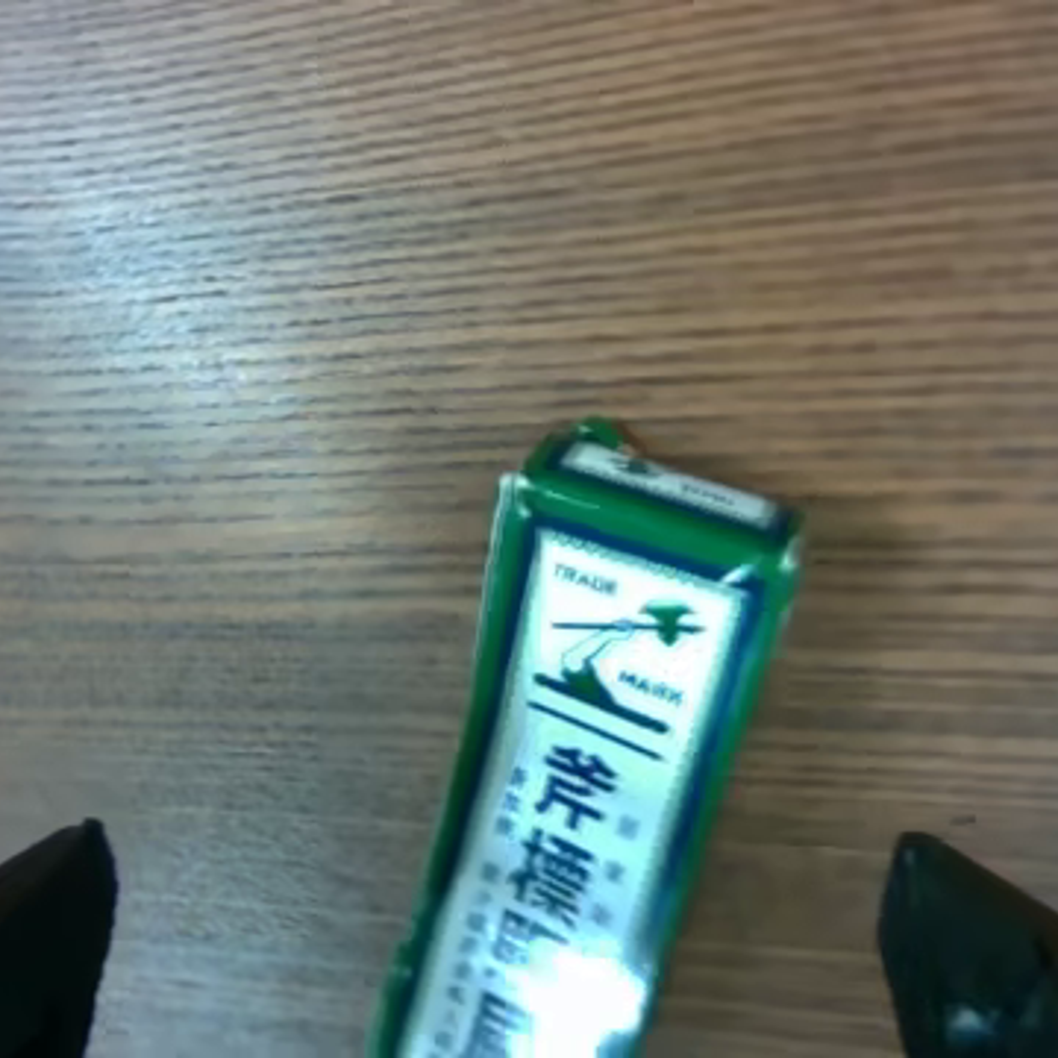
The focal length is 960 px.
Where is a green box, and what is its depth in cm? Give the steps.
Pixel: (645, 556)
Edges: (467, 733), (718, 792)
Size in the image = sqrt((718 - 467)**2 + (792 - 733)**2) = 258 px
True size ~ 2.9 cm
Depth = focal length * true size / size in the image = 960 * 2.9 / 258 = 10.8 cm
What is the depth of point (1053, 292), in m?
0.114
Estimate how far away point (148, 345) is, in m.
0.144
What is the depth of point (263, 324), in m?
0.139
